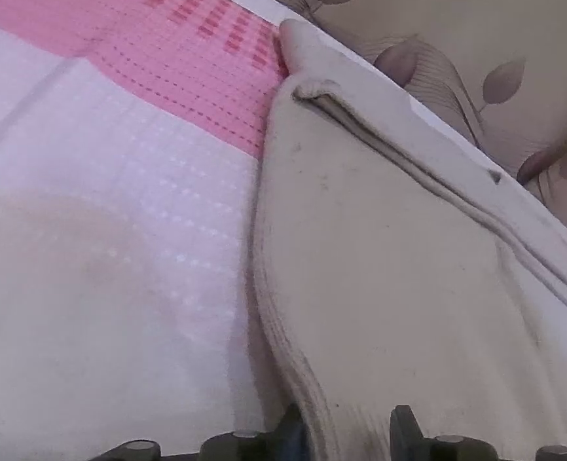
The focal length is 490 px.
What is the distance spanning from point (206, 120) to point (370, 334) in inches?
5.94

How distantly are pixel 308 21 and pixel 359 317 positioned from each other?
483 millimetres

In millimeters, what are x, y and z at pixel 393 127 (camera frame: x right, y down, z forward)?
(90, -88, 397)

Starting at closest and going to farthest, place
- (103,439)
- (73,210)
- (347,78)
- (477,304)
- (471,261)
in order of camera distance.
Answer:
1. (103,439)
2. (73,210)
3. (477,304)
4. (471,261)
5. (347,78)

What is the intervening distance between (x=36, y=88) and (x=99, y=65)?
5.0cm

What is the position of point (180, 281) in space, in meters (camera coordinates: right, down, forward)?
(-0.038, 0.018, 0.176)

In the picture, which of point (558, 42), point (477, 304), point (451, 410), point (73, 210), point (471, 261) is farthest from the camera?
point (558, 42)

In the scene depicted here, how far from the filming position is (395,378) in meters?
0.187

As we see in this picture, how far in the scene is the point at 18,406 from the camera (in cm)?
11.0

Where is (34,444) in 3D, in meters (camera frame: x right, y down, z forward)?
(-0.066, 0.051, 0.105)

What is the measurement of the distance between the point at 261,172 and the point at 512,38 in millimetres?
514

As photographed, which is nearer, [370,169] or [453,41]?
[370,169]

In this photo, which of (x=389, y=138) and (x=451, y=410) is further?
(x=389, y=138)

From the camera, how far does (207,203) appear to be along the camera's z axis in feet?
0.714

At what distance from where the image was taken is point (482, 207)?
400 millimetres

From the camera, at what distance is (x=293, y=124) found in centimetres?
31.1

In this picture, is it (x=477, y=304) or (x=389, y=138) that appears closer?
(x=477, y=304)

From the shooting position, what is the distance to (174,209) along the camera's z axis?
20.2 cm

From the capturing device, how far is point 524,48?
589mm

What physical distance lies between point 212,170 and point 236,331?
0.306 ft

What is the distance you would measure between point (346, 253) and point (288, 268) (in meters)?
0.047

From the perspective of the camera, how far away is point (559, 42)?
1.880ft

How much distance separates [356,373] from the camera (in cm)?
17.7
